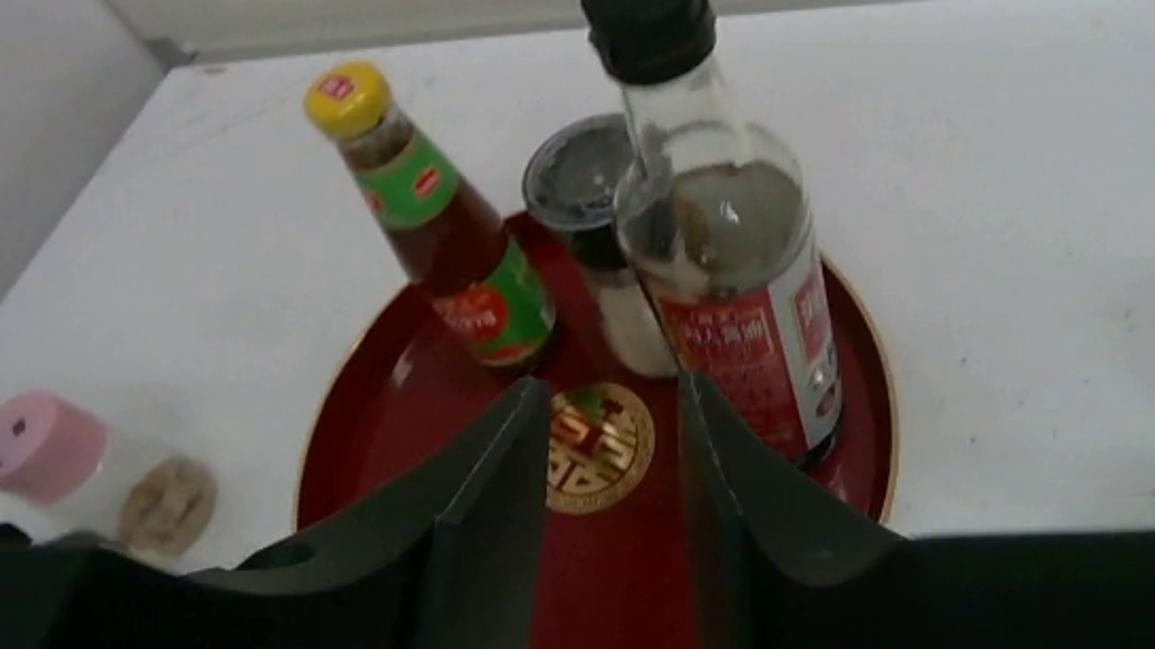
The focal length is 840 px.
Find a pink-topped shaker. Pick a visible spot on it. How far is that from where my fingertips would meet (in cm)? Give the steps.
Where the fingertips would meet: at (611, 393), depth ≈ 14.9 cm
Pink-topped shaker: at (49, 452), depth ≈ 38.5 cm
Ahead = object depth - fingertip depth = 38.5 - 14.9 = 23.6 cm
Right of the fingertips ≈ -27.1 cm
Down from the fingertips ≈ 5.9 cm
Straight-line distance = √(ahead² + right² + down²) = √(23.6² + (-27.1)² + 5.9²) = 36.4 cm
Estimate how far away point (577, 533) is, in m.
0.396
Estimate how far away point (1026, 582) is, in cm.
3.2
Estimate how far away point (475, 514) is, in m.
0.086
